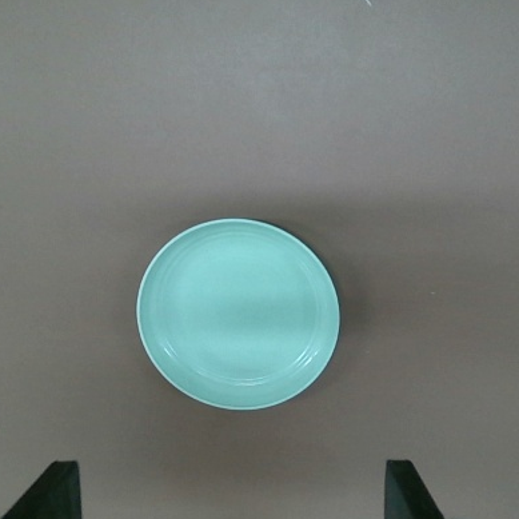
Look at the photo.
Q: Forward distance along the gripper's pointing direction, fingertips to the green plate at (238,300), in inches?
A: 13.9 inches
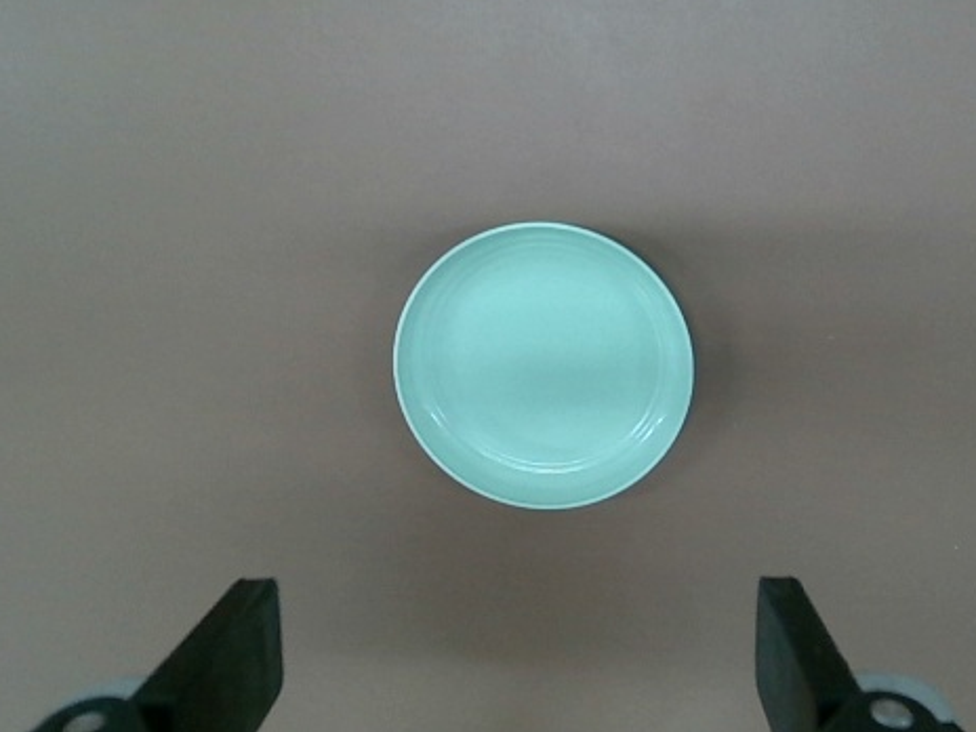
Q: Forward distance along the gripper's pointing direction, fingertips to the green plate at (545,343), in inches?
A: 15.2 inches
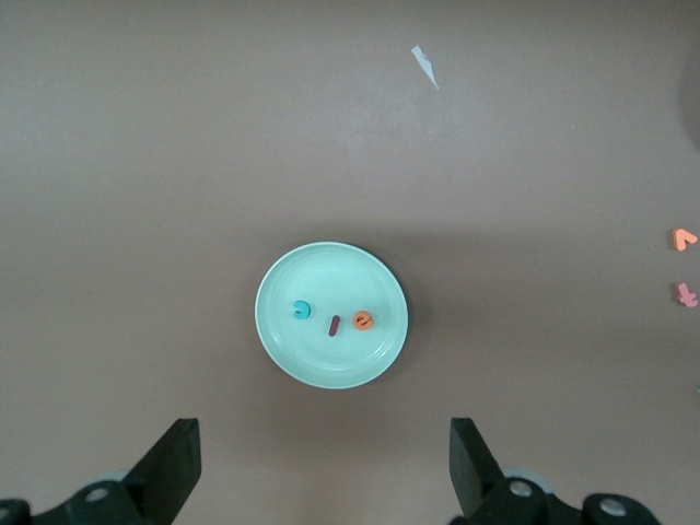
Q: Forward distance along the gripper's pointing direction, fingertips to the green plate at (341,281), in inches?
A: 15.2 inches
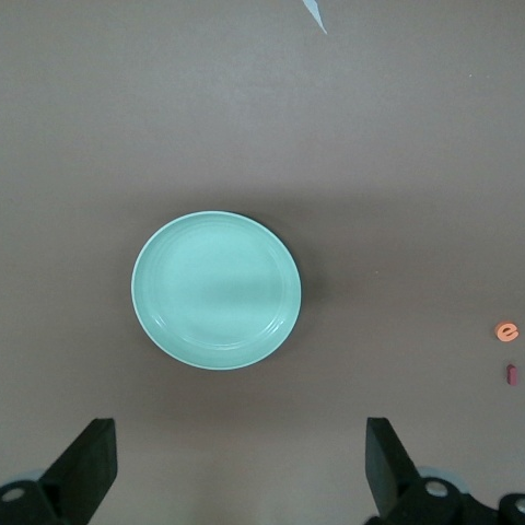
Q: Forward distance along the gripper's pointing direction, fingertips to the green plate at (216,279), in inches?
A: 13.6 inches
